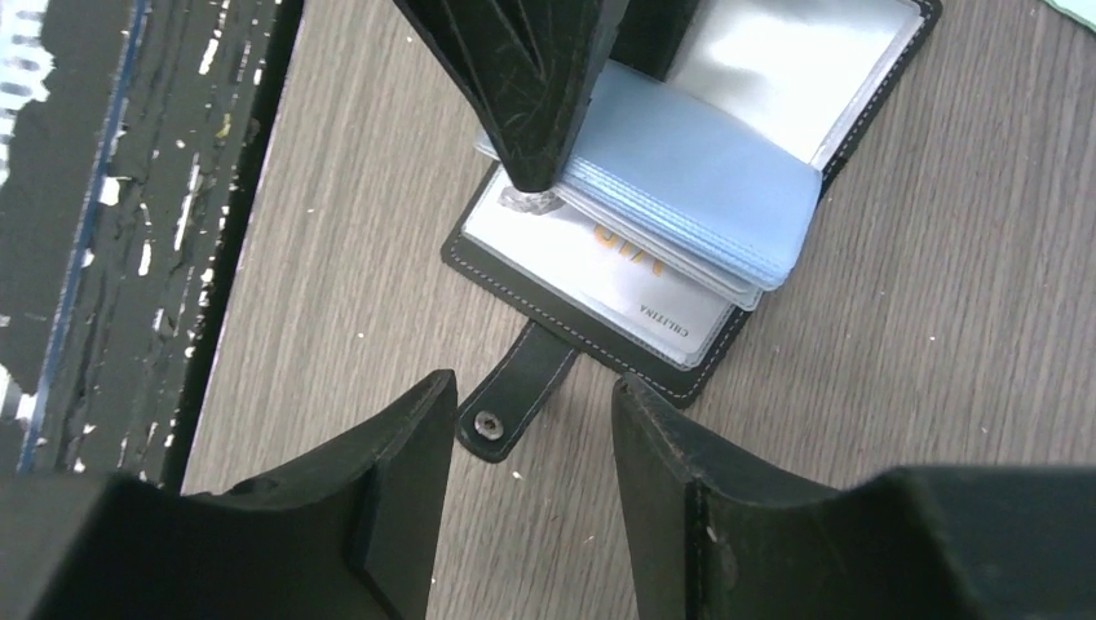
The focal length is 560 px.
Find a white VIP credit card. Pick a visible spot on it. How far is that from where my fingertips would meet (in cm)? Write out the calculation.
Where the fingertips would meet: pixel (529, 384), depth ≈ 14.9 cm
White VIP credit card: pixel (561, 248), depth ≈ 19.2 cm
Forward = object depth - fingertip depth = 19.2 - 14.9 = 4.3 cm
Right of the fingertips ≈ 1.0 cm
Down from the fingertips ≈ -4.1 cm
Distance = sqrt(forward^2 + right^2 + down^2) = sqrt(4.3^2 + 1.0^2 + (-4.1)^2) = 6.0 cm
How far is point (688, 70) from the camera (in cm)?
18.9
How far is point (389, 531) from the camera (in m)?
0.09
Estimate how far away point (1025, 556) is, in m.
0.03
